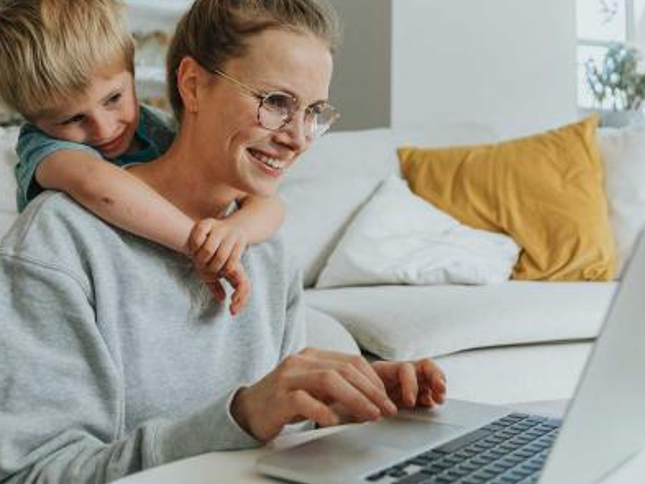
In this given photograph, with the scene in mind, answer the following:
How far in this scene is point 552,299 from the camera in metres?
1.74

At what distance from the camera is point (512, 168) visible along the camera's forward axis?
2.24 m

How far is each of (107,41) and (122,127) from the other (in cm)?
12

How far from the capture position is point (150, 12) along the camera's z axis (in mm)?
4924

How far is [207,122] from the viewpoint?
3.00 feet

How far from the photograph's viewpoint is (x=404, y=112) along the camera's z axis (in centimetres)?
333

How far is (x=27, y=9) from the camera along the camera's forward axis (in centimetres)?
97

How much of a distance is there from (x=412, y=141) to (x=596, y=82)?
1.66 meters

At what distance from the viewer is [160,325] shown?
868 millimetres

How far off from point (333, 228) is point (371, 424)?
149 centimetres

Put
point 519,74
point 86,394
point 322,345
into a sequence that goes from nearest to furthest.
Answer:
point 86,394 → point 322,345 → point 519,74

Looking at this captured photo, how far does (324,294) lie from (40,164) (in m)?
1.01

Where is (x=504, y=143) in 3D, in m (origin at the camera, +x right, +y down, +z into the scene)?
(0.50, -0.27, 2.34)

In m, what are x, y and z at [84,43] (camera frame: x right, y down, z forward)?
(-0.28, -0.24, 0.99)

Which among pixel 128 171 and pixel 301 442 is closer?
pixel 301 442

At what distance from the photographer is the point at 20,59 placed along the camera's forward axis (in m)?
0.97

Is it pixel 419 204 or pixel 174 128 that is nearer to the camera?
pixel 174 128

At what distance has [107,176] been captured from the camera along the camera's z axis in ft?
2.95

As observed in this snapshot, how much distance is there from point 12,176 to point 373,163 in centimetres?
97

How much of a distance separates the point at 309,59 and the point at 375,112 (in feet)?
8.51

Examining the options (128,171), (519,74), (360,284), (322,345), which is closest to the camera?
(128,171)

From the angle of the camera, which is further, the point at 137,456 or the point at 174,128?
the point at 174,128

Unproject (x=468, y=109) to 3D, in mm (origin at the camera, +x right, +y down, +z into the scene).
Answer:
(593, -541, 3434)
